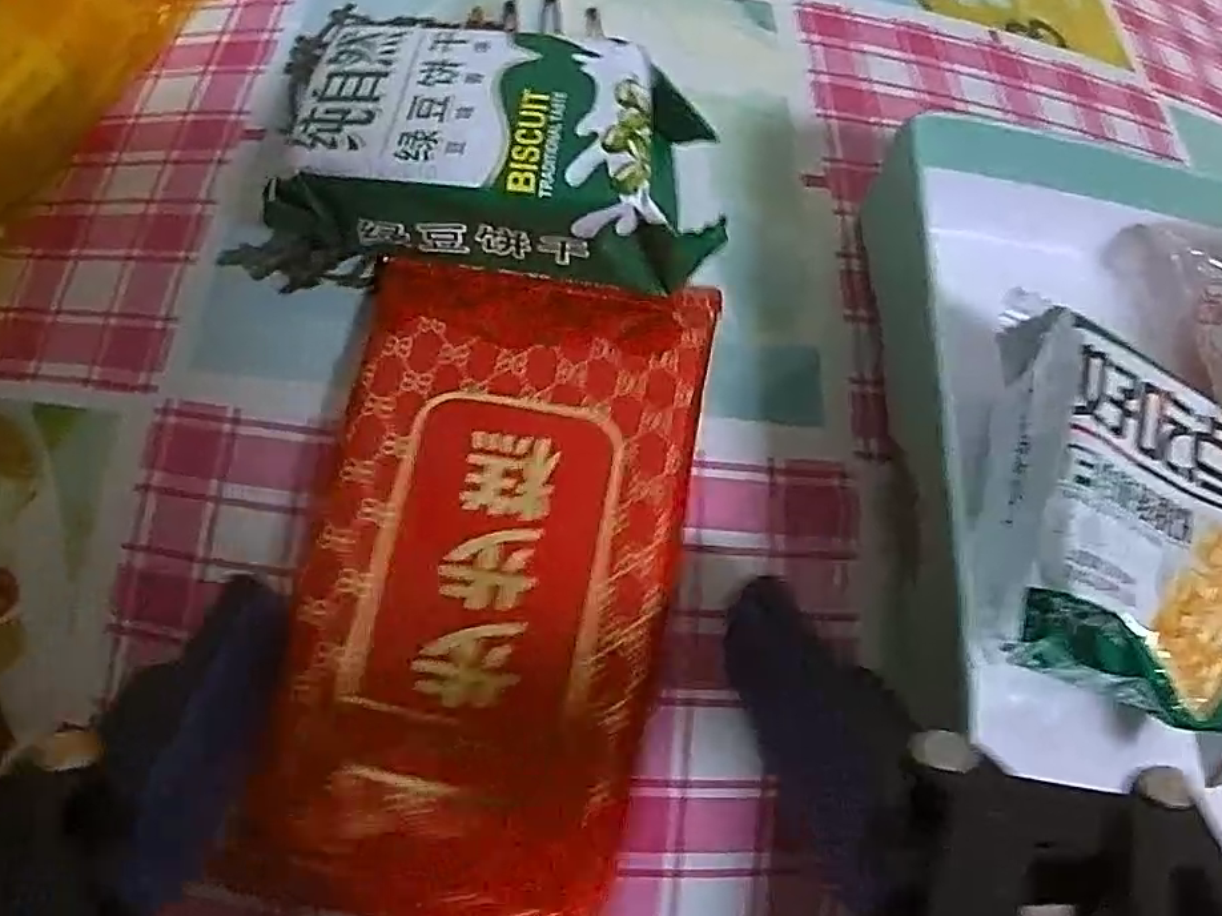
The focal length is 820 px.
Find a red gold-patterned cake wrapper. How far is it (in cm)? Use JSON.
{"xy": [483, 583], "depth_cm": 11.2}
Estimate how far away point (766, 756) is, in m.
0.109
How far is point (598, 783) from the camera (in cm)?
10.0
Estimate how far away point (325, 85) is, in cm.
13.4
